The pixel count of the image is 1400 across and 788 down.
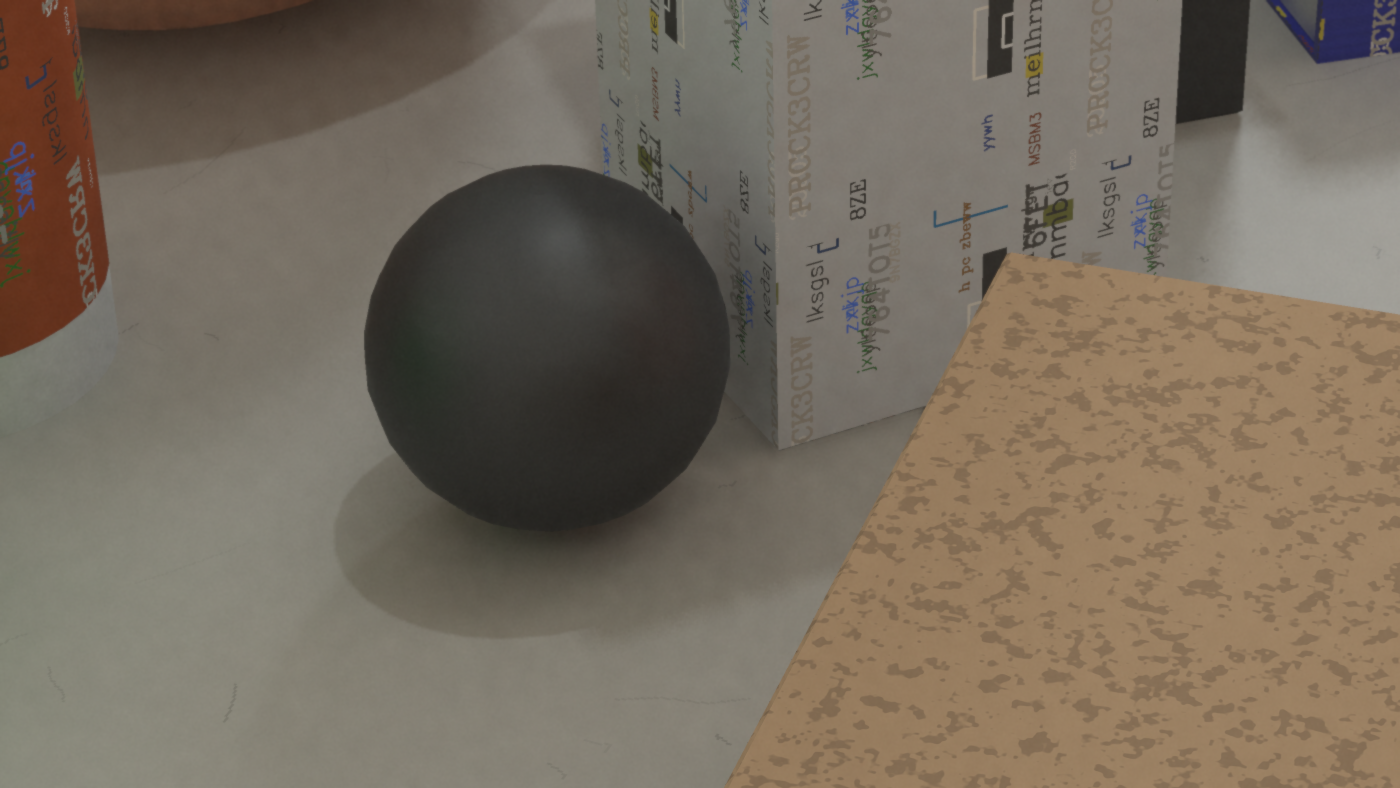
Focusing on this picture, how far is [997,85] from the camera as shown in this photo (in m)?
0.57

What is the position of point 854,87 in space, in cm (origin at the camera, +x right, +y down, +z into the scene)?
(2.4, -4.7, 55.9)

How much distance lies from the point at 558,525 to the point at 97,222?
0.338ft

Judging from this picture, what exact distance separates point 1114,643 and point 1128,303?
0.07m

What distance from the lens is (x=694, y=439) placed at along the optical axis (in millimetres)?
556

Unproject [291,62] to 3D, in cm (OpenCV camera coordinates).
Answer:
(-7.9, -6.4, 70.4)

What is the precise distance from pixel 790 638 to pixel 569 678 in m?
0.03

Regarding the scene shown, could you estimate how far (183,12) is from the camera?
68.7cm

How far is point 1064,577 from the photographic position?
423 millimetres

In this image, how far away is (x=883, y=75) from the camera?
56.0 cm

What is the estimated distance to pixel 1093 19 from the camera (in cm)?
57.4

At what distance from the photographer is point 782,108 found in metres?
0.56

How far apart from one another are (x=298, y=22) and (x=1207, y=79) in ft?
0.59

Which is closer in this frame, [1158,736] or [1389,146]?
[1158,736]

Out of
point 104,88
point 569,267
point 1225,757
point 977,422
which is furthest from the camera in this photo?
point 104,88

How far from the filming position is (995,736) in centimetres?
40.0

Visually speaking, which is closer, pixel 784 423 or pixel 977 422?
pixel 977 422

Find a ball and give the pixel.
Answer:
[547, 348]
